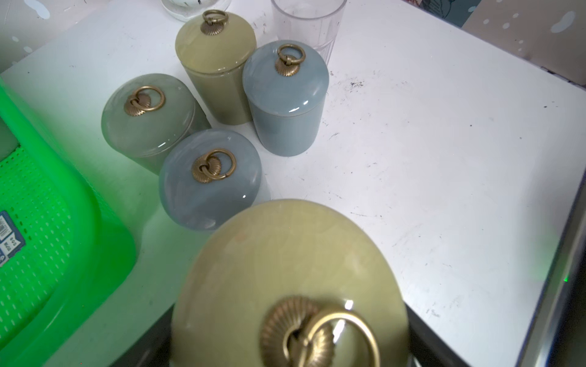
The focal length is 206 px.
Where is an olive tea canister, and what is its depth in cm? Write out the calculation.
Pixel: (291, 270)
Edge pixels: (185, 283), (396, 283)
Size in the image = 396 - 185 = 211 px
True size ≈ 7.4 cm
Depth = focal length × true size / size in the image = 206 × 7.4 / 211 = 7.2 cm
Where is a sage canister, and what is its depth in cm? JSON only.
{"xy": [147, 117], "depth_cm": 16.7}
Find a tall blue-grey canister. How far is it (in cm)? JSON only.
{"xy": [285, 102], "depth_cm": 17.6}
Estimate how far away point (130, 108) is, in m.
0.168
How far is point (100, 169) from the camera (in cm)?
25.3
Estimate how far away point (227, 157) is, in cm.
15.4
